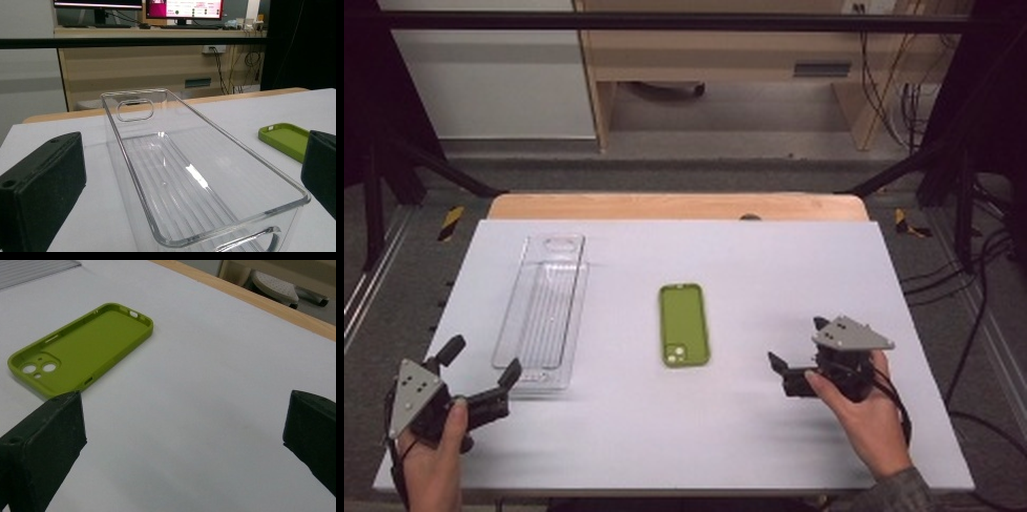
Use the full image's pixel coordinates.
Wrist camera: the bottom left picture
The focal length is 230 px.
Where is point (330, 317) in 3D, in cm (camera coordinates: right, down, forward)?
(120.7, -51.2, 170.4)

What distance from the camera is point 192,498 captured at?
162 millimetres

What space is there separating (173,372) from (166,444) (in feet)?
0.273

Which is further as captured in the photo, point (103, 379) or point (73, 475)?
point (103, 379)

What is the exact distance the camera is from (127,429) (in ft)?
0.628

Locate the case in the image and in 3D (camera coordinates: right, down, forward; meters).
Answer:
[82, 346], at (-0.094, -0.043, 0.248)

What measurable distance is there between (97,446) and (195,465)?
0.079 meters

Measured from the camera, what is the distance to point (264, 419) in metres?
0.217

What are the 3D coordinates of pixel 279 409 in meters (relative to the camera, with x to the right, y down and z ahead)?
(0.110, 0.024, 0.228)

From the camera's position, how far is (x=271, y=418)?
8.66 inches

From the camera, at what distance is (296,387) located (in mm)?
253

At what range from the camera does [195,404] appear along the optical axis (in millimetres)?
219

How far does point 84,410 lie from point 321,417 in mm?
174

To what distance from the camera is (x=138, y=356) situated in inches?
9.94

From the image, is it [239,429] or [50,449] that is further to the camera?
[239,429]

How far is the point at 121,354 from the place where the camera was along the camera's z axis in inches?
9.51

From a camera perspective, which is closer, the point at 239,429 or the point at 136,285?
the point at 239,429

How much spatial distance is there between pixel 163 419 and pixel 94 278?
280mm
